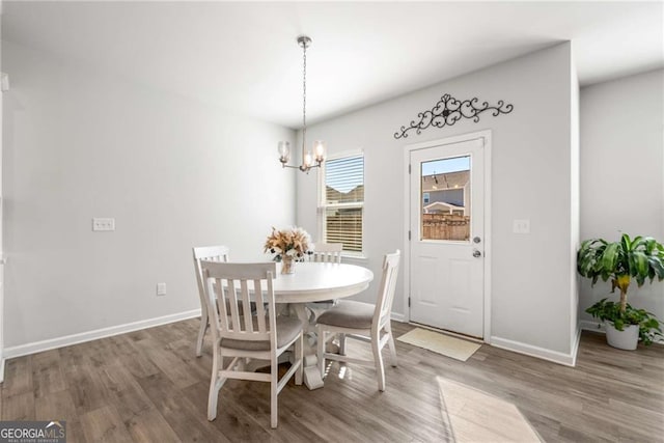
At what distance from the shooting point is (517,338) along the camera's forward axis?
282cm

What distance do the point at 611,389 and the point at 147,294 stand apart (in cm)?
429

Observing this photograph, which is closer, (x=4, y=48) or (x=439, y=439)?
(x=439, y=439)

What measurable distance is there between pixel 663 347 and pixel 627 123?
2.22 metres

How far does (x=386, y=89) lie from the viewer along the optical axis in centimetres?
351

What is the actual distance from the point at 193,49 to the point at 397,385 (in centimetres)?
327

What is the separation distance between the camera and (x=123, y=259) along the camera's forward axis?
3.27m

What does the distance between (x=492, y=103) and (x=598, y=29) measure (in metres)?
0.86

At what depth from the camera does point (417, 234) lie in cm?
352

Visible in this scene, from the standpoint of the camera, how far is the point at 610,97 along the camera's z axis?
321cm

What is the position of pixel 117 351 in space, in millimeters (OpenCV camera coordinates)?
(-1972, 1193, 2777)

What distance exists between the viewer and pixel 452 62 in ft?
9.55

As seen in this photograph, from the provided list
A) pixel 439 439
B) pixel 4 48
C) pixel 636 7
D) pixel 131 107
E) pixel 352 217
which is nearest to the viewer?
pixel 439 439

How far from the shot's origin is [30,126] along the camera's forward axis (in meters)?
2.71

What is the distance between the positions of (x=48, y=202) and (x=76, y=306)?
1.03 metres

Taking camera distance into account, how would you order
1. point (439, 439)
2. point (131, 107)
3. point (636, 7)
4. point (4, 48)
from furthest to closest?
1. point (131, 107)
2. point (4, 48)
3. point (636, 7)
4. point (439, 439)

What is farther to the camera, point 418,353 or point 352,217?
point 352,217

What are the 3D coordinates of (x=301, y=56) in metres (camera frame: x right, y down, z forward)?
(-0.28, -1.53, 2.80)

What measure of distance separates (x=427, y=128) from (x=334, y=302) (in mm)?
2204

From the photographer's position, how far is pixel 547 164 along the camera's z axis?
8.73 ft

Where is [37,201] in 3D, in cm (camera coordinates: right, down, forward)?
(-268, -18, 275)

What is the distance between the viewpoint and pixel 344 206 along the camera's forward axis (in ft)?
14.3

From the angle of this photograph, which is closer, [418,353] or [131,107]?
[418,353]
